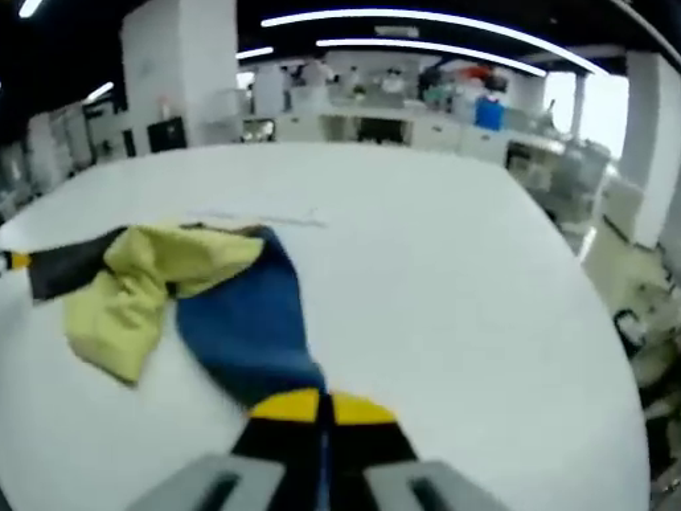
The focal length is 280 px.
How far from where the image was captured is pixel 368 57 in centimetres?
504.2

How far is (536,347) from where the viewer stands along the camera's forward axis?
22.2cm

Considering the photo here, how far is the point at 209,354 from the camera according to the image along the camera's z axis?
20.7cm

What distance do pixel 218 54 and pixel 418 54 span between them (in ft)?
14.789

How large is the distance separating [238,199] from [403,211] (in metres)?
0.323

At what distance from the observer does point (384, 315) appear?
0.271 metres

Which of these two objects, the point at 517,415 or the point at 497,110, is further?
the point at 497,110

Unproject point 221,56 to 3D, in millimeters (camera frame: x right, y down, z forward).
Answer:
(-1296, -2294, 2352)

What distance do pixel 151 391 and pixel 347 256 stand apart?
0.274 m

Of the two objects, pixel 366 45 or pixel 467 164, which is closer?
pixel 467 164

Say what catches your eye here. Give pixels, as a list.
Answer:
- faint template [255,219]

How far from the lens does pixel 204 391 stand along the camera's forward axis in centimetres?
19.1

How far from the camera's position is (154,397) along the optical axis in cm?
17.5

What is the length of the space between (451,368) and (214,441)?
20.1 centimetres

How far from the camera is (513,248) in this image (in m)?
0.375

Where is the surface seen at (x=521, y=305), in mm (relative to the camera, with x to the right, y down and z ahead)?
(214, 56, 274)

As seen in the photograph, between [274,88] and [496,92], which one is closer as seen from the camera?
[274,88]

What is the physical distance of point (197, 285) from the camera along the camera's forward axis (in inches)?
10.95
